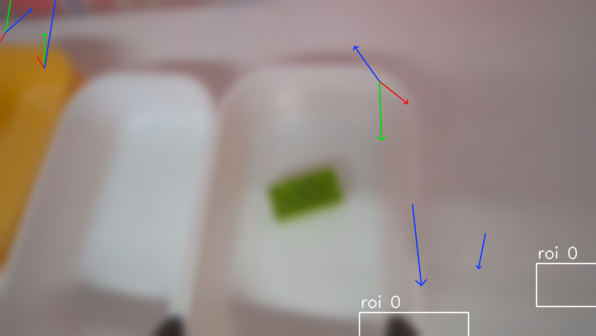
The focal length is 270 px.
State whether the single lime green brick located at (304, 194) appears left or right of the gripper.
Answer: Right, I think.
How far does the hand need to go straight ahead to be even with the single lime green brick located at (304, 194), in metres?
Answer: Roughly 0.154 metres ahead of the tips.
